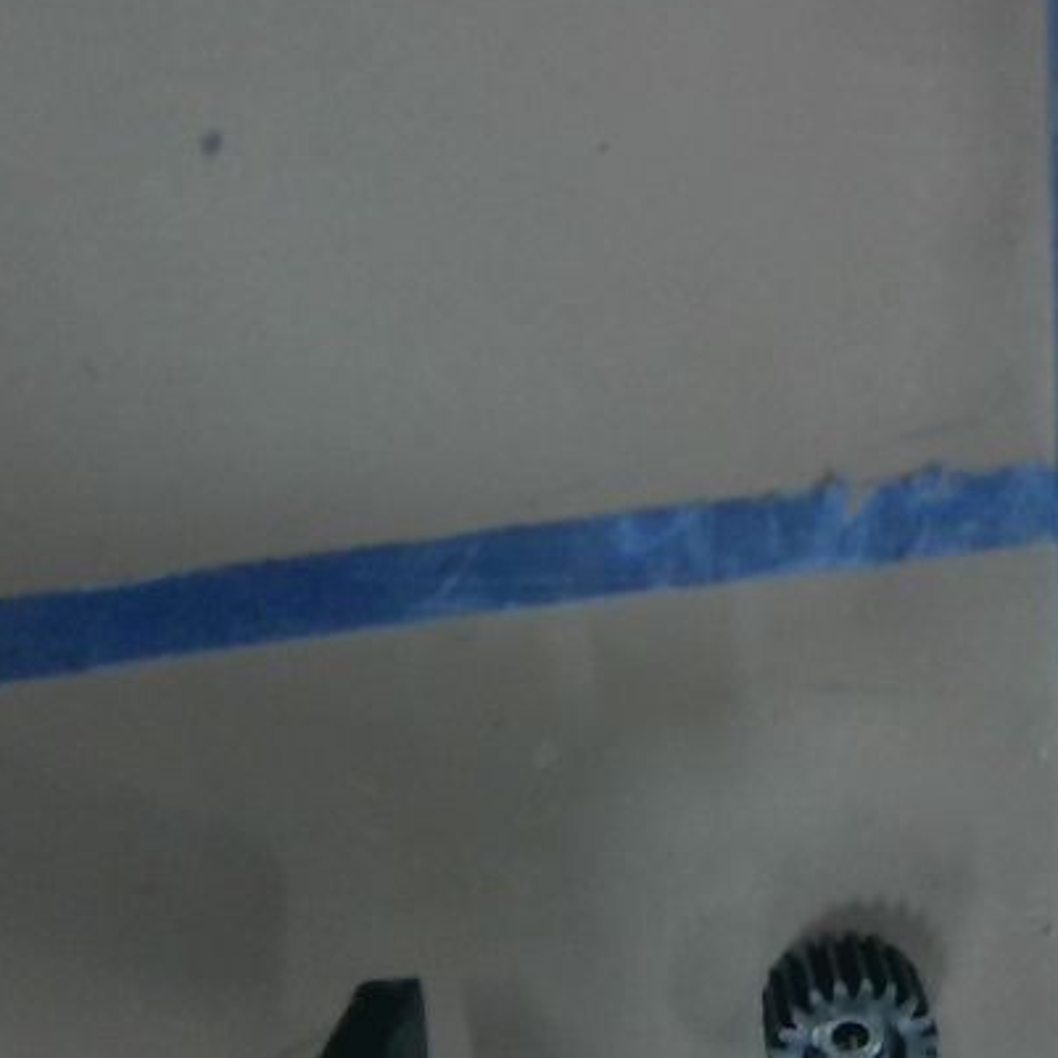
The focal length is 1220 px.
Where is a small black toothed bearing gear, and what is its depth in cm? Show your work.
Position in the image: (850, 1025)
Edge pixels: (768, 1049), (927, 1009)
Size in pixels = sqrt((927 - 768)^2 + (1049 - 1009)^2) = 164 px
Real size ≈ 2.1 cm
Distance = focal length * real size / size in pixels = 1220 * 2.1 / 164 = 15.6 cm
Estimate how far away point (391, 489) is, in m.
0.14
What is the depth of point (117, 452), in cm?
13.8
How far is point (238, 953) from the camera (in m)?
0.16
